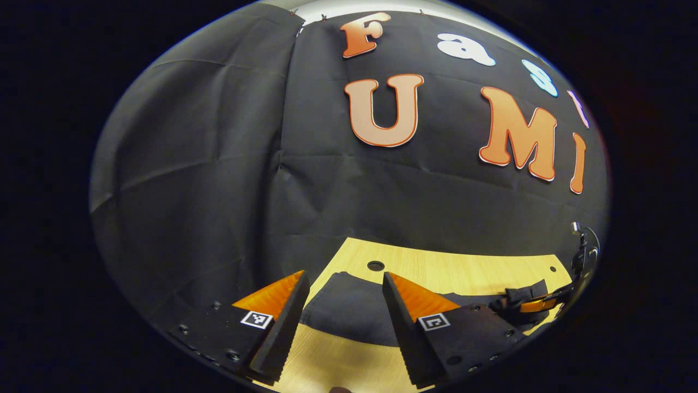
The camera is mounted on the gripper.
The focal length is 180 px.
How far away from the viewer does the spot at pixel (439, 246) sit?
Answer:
21.7 inches
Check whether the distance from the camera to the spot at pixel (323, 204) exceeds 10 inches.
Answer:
Yes
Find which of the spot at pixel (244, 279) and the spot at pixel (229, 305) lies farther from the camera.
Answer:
The spot at pixel (244, 279)
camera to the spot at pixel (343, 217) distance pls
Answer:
25.0 inches
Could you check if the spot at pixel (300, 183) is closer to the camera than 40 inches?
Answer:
Yes
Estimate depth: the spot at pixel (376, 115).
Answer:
19.5 inches
